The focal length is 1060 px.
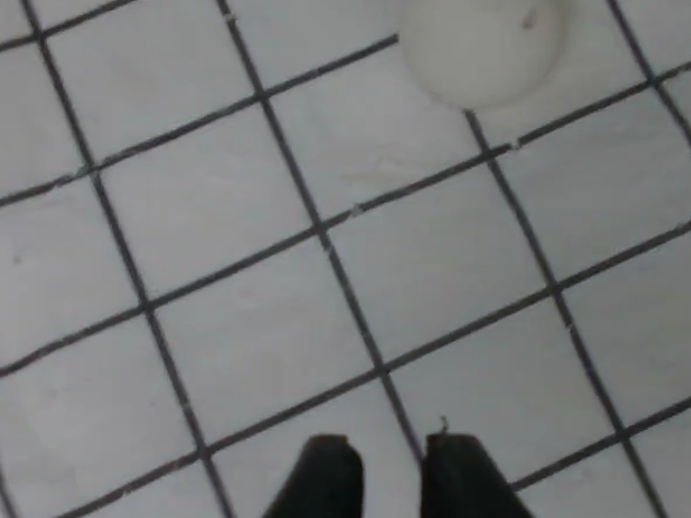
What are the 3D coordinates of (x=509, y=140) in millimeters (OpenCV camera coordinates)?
(44, -32, 283)

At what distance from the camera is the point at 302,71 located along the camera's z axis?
0.948 ft

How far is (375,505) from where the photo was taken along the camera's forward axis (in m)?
0.265

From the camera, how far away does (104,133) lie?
0.287m

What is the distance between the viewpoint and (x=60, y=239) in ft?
0.922

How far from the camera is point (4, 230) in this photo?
28.2 cm

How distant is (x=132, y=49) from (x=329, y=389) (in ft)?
0.353

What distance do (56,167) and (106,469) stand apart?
81mm

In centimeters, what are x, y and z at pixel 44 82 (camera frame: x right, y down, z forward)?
(-8.2, -4.8, 29.1)

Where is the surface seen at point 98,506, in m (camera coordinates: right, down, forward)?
(-0.062, 0.062, 0.267)

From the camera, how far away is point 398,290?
27.6 cm

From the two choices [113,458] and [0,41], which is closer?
[113,458]

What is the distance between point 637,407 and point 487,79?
0.092 m

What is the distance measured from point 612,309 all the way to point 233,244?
100 millimetres

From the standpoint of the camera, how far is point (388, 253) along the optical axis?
0.278 meters

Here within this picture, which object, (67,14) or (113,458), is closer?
(113,458)

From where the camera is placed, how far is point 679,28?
0.945 feet

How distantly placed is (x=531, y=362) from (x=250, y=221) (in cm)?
8.2

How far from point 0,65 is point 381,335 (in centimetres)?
12.8

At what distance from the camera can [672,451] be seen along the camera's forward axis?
0.874 feet
